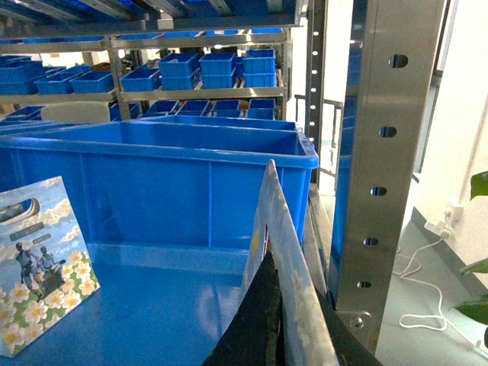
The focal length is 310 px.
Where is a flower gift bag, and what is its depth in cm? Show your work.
Location: (48, 276)
Edge pixels: (49, 179), (49, 327)
Size in pixels = 327 − 179 = 148 px
Real size ≈ 16.4 cm
Depth = focal length × real size ÷ size in pixels = 310 × 16.4 ÷ 148 = 34.4 cm
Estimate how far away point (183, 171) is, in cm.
42.5
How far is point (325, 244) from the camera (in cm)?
51.0
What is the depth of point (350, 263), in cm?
28.5
